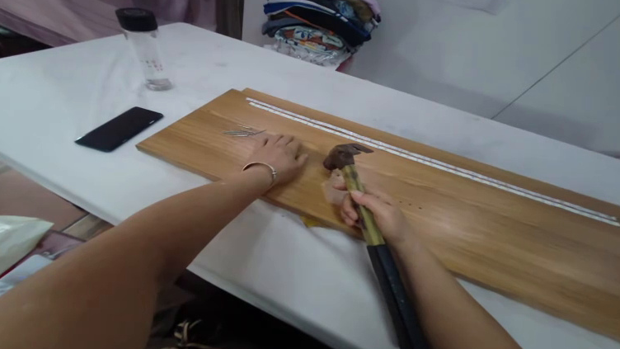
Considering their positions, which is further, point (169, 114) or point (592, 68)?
point (592, 68)

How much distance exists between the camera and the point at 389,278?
32.8cm

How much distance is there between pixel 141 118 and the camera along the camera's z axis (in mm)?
501

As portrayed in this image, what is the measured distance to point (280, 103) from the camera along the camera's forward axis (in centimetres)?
58.5

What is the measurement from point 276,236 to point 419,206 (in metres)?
0.25

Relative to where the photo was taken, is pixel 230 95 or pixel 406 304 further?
pixel 230 95

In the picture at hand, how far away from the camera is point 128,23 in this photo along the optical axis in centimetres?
42.6

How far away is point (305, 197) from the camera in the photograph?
42.4 cm

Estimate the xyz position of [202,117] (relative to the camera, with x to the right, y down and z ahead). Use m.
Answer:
(-0.226, -0.159, 0.508)

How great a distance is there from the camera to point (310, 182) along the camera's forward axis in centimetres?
44.3

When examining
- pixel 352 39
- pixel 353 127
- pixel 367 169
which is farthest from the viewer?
pixel 352 39

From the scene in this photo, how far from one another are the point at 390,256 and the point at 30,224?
0.67 metres

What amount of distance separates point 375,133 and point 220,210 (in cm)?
42.0

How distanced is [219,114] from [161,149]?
0.546 ft

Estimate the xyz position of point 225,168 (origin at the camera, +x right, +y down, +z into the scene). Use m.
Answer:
(-0.144, -0.015, 0.425)

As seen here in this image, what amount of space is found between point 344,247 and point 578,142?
1.47 meters

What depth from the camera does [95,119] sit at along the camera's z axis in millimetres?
471

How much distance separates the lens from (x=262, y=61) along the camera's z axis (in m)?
0.76

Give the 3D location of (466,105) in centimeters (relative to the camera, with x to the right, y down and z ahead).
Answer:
(72.3, -42.8, 120.7)

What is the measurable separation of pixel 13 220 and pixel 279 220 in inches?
21.81

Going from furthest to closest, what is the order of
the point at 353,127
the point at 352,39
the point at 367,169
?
the point at 352,39 > the point at 353,127 > the point at 367,169

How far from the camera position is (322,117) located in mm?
585

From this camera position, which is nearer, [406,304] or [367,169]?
[406,304]
